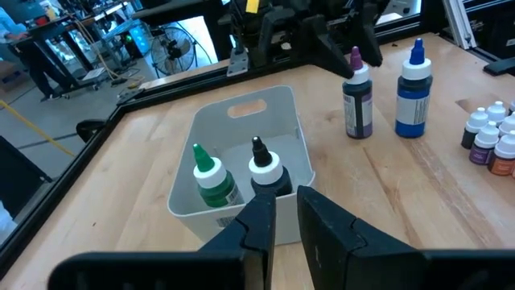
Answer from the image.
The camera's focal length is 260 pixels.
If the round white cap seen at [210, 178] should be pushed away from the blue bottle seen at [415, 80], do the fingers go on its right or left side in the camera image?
right

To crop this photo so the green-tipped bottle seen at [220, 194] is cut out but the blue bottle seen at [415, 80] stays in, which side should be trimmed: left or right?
left

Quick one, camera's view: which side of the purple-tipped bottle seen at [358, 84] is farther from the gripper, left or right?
right

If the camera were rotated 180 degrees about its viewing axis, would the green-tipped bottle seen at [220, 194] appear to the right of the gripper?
yes

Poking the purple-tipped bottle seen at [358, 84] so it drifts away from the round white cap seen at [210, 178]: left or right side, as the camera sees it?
left

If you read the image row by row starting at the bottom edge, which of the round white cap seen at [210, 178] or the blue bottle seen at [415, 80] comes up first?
the round white cap

